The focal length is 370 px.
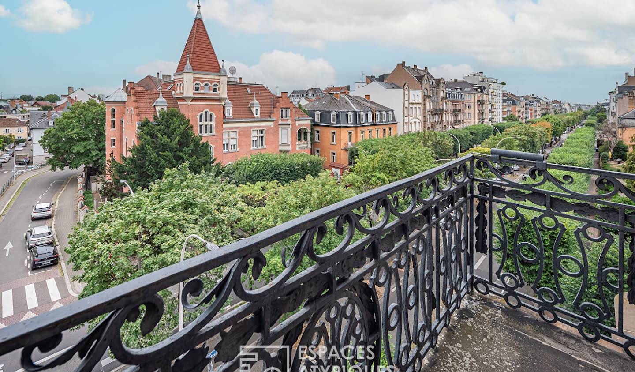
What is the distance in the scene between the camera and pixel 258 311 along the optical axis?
1.33 meters

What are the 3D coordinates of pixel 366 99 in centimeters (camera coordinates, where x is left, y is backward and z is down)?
(-550, -4175, -970)

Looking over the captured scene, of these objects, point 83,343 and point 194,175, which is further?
point 194,175

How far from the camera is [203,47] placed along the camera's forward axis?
82.7 ft

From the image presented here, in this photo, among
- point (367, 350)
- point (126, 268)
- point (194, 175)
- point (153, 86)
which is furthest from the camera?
point (153, 86)

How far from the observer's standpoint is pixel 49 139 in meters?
32.8

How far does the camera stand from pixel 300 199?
1256 centimetres

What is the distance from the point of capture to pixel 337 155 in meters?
35.8

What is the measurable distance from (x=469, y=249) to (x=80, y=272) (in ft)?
58.2

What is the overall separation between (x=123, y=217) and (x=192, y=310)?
10445mm

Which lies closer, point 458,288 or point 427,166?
point 458,288

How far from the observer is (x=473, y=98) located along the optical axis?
224ft

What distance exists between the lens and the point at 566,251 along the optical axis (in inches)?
405

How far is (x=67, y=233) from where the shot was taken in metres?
21.4

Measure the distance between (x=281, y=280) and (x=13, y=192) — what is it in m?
41.2

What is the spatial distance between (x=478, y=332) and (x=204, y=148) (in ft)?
67.0

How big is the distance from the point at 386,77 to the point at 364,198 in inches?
2204

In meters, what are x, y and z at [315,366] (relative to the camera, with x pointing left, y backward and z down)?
(0.01, -1.75, 0.86)

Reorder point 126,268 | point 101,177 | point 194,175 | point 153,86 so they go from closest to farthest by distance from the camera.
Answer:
1. point 126,268
2. point 194,175
3. point 101,177
4. point 153,86

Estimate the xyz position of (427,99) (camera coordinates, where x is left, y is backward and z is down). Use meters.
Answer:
(-14.59, -48.88, -11.47)

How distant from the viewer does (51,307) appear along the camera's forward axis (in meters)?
13.2

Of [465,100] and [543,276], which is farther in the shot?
[465,100]

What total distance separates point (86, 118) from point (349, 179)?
2694 centimetres
